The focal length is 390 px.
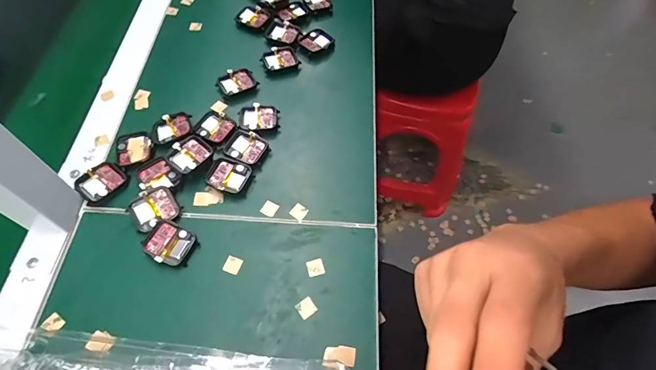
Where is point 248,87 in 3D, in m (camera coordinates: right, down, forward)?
(-0.098, -0.119, 0.474)

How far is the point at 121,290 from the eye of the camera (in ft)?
1.17

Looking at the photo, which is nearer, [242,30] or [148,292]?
[148,292]

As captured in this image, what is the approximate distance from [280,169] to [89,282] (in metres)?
0.21

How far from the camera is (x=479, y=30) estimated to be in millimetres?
735

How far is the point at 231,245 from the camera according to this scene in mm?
377

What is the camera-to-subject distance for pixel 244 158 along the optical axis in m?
0.42

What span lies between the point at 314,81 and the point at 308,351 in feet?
1.07

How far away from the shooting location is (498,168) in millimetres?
1325

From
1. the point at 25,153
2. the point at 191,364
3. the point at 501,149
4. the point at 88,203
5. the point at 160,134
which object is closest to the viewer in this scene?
the point at 191,364

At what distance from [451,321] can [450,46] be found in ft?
2.30

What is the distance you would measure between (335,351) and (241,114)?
27.7cm

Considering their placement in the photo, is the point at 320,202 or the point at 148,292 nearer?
the point at 148,292

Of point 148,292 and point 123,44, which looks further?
point 123,44

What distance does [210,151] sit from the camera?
1.368 ft

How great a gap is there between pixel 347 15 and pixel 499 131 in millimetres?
1432

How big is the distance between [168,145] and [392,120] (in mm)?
640

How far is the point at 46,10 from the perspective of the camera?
56.40 inches

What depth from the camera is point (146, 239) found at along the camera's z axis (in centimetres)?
36.8

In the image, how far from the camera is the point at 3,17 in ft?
4.51

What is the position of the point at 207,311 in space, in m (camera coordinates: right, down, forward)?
(-0.108, 0.113, 0.346)

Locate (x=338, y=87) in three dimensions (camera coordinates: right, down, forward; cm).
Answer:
(1.3, -12.5, 49.5)

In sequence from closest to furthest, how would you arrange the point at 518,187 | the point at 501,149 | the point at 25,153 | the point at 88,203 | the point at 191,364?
the point at 191,364, the point at 25,153, the point at 88,203, the point at 518,187, the point at 501,149
